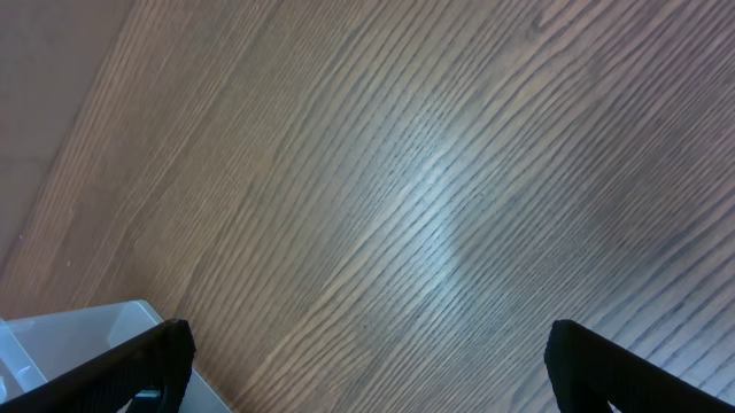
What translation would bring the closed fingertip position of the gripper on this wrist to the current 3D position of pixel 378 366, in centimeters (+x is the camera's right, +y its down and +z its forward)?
(1.2, 10.2, 22.0)

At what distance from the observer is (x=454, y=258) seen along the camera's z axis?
29.1 cm

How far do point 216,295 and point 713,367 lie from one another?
397 mm

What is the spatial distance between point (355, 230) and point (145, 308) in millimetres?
260

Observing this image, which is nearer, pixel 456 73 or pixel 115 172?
pixel 456 73

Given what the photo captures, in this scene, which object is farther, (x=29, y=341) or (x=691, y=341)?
(x=29, y=341)

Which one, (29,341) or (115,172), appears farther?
(115,172)

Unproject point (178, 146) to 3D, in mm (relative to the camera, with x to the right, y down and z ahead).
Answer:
(-195, -62, 390)

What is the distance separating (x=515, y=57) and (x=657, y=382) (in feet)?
0.852

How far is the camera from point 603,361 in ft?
0.239

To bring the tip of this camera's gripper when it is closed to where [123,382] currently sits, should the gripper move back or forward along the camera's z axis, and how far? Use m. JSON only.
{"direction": "back", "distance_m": 0.024}

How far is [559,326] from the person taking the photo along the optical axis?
0.090 m

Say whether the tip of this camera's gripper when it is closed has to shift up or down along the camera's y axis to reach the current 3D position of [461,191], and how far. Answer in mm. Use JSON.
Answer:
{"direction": "up", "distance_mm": 46}

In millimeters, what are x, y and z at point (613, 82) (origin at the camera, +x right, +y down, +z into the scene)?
(170, -84, 251)

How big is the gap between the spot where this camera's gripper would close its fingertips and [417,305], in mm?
217

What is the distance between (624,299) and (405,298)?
153 millimetres

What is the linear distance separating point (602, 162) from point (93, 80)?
20.91 inches

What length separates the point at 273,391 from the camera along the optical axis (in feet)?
1.158

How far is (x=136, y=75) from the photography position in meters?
0.411

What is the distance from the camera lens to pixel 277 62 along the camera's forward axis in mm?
346

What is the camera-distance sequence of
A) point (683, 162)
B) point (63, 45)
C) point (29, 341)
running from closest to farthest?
point (683, 162)
point (29, 341)
point (63, 45)

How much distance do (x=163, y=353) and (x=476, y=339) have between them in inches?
9.86

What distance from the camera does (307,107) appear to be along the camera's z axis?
335mm

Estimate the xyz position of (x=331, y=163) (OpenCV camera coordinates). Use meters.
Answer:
(-0.029, -0.036, 0.327)

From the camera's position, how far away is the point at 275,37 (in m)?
0.346

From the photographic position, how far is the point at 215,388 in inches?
14.88

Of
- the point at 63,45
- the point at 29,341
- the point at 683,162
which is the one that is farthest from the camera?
the point at 63,45
